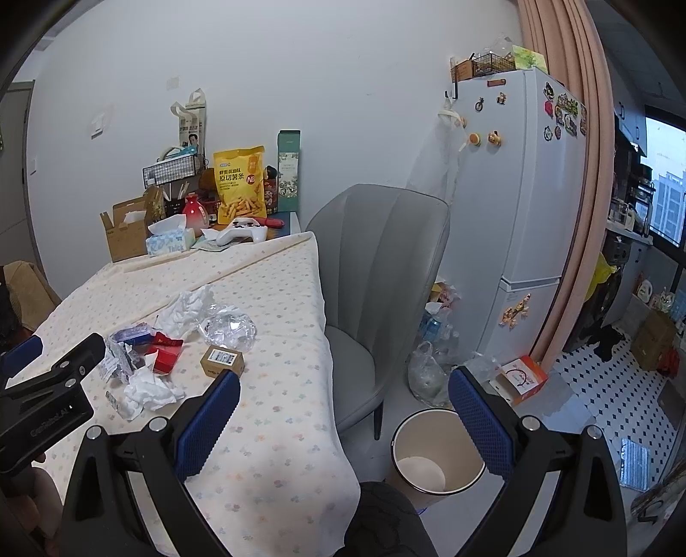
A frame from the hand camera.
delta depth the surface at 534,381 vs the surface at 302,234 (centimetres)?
by 30.6 centimetres
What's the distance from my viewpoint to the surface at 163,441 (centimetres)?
That's 5.8 centimetres.
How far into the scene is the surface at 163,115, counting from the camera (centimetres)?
76.4 centimetres or so.
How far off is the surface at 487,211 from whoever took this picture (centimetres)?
The depth is 93.2 centimetres.
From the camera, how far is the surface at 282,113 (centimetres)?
It's about 91.9 centimetres away.
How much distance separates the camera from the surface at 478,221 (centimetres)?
99.9 centimetres.
